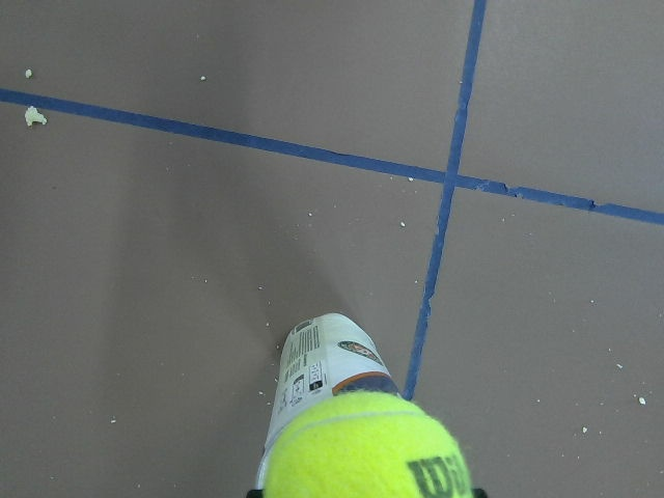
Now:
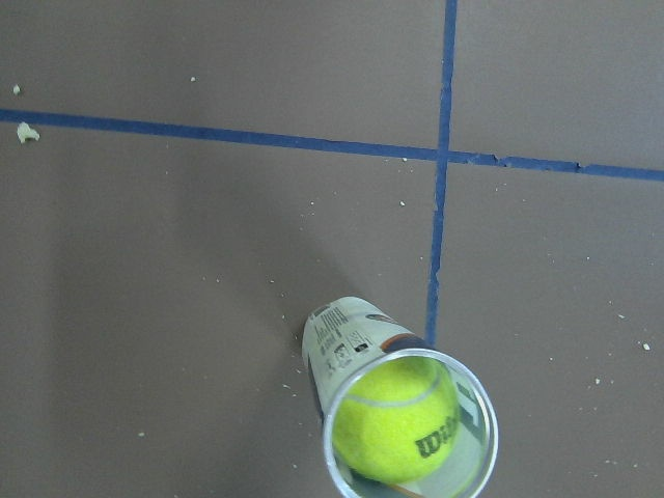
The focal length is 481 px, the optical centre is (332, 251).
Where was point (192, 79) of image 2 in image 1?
[201, 78]
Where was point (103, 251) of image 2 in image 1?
[97, 240]
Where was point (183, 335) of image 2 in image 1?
[167, 332]
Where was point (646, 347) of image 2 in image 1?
[642, 400]
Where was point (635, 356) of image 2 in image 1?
[629, 408]
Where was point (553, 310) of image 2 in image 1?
[547, 351]
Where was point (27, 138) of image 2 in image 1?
[34, 122]
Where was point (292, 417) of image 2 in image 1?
[266, 426]
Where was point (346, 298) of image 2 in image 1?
[331, 315]
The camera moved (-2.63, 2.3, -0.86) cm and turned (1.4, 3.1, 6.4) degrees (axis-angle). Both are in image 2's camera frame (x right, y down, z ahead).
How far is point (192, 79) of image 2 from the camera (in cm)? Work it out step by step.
In image 1: (201, 78)
Lens distortion: small
With the camera's turn undone = (201, 78) rotated by (-1.4, -3.1, -6.4) degrees = (156, 105)
Disparity in x = 156 − 192 = -36 px
Pixels from centre = 156 − 332 = -176 px
Depth = (focal length × move right − pixels from centre × move ahead) / disparity = (481 × (-2.63) − (-176) × (-0.86)) / (-36) = (-1265.03 − 151.36) / (-36) = -1416.39 / (-36) = 39.3 cm
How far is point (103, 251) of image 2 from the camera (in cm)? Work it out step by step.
In image 1: (97, 240)
Lens distortion: small
With the camera's turn undone = (97, 240) rotated by (-1.4, -3.1, -6.4) degrees = (65, 280)
Disparity in x = 65 − 103 = -38 px
Pixels from centre = 65 − 332 = -267 px
Depth = (focal length × move right − pixels from centre × move ahead) / disparity = (481 × (-2.63) − (-267) × (-0.86)) / (-38) = (-1265.03 − 229.62) / (-38) = -1494.65 / (-38) = 39.3 cm
